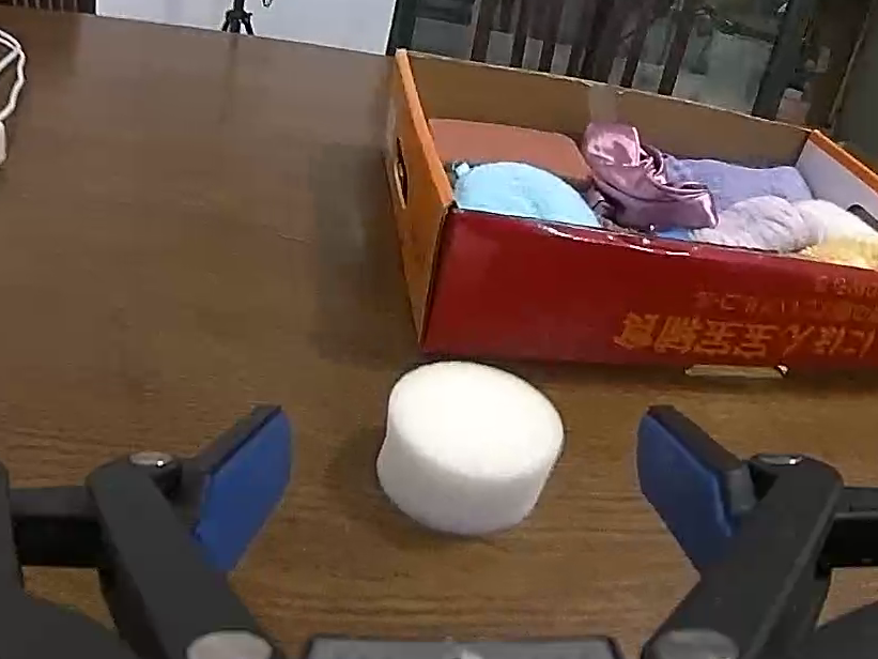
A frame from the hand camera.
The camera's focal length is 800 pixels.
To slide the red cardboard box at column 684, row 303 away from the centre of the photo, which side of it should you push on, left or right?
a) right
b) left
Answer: b
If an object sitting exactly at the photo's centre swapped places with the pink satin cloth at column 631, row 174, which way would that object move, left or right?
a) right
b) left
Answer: a
